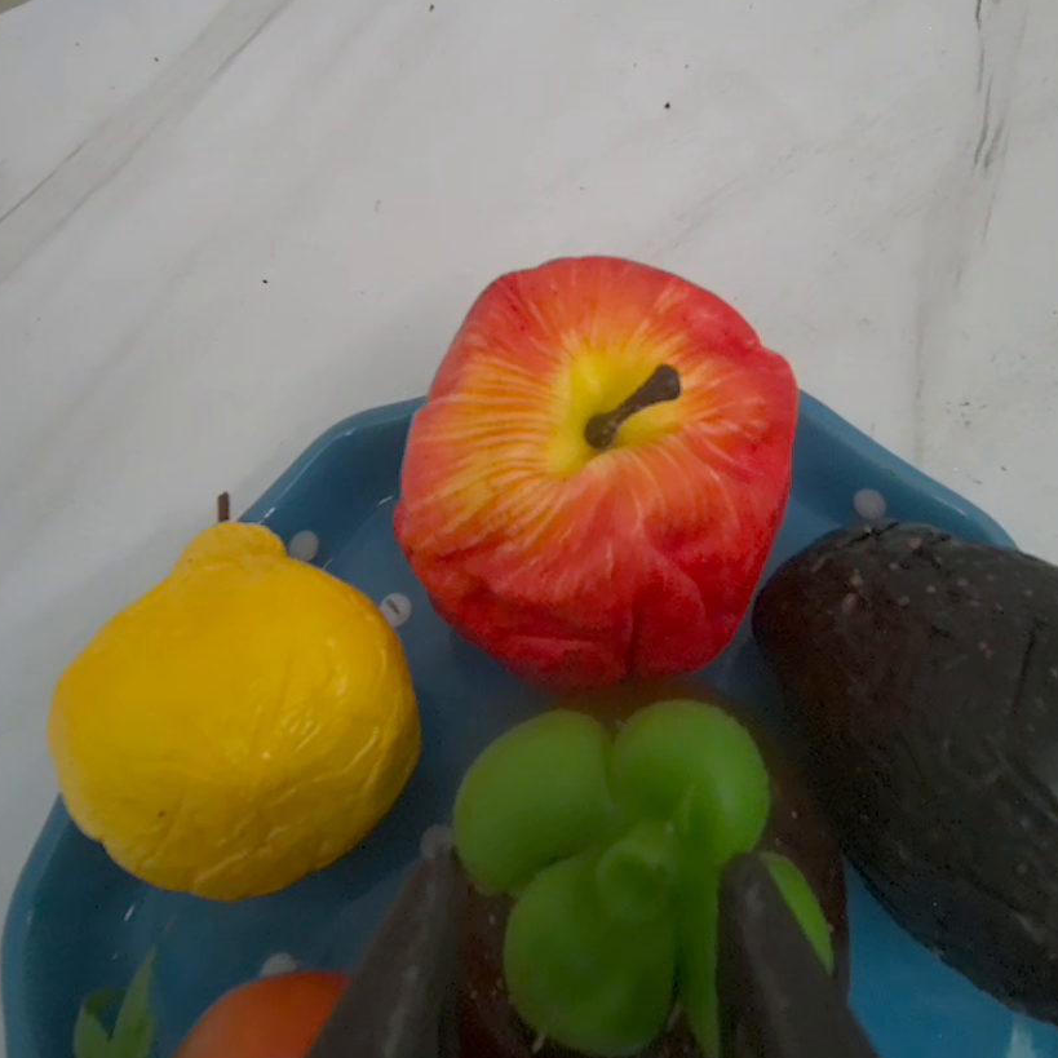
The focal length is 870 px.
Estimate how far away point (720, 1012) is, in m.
0.09
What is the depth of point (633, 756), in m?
0.11
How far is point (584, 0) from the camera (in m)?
0.30
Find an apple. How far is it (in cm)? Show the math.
Pixel: (596, 460)
Endpoints: (513, 671), (680, 277)
Apparent size = √((680 − 513)² + (671 − 277)²) = 428 px
True size ≈ 6.4 cm
Distance = focal length × true size / apparent size = 870 × 6.4 / 428 = 13.0 cm
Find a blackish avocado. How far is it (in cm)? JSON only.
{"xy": [1018, 762], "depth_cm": 11.6}
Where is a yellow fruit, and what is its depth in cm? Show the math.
Pixel: (234, 713)
Endpoints: (123, 612), (355, 844)
Apparent size = √((355 − 123)² + (844 − 612)²) = 328 px
True size ≈ 5.0 cm
Distance = focal length × true size / apparent size = 870 × 5.0 / 328 = 13.3 cm
